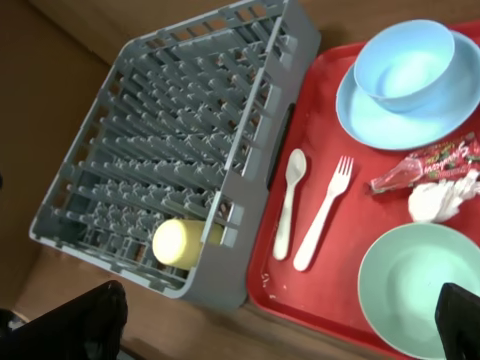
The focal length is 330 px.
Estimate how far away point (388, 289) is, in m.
0.33
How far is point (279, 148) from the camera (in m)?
0.49
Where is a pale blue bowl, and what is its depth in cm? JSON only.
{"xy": [405, 58], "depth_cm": 44.1}
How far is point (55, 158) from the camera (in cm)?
83.2
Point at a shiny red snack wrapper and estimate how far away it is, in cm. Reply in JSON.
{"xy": [442, 161], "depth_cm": 36.8}
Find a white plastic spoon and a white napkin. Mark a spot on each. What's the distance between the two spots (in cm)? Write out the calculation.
White plastic spoon: pixel (296, 168), depth: about 46.7 cm
White napkin: pixel (436, 199), depth: about 33.6 cm
Gap across the image: about 14.4 cm
Depth gap = 46.7 - 33.6 = 13.1 cm
Distance = sqrt(gap across the image^2 + depth gap^2) = sqrt(14.4^2 + 13.1^2) = 19.5 cm
